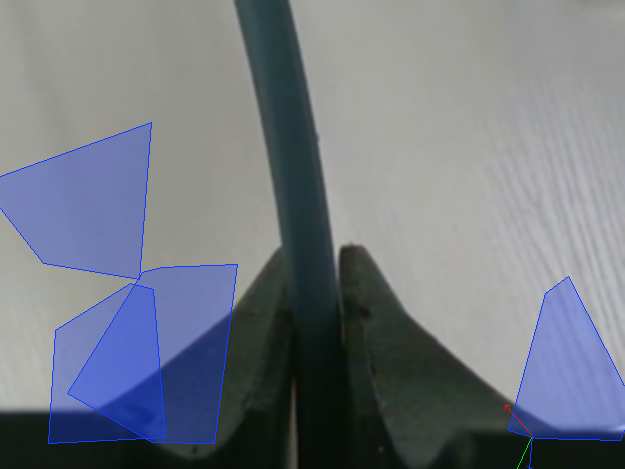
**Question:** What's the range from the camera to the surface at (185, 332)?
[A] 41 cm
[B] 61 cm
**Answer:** A

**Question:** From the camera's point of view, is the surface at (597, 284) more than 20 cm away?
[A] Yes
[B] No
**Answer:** A

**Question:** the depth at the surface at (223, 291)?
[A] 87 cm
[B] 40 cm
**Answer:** B

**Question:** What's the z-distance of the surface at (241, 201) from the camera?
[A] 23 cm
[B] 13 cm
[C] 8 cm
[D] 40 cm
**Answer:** D

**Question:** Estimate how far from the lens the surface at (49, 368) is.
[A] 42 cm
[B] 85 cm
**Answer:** A

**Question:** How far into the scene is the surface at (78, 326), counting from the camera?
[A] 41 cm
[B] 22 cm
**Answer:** A

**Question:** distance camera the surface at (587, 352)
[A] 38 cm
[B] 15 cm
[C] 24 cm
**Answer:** A

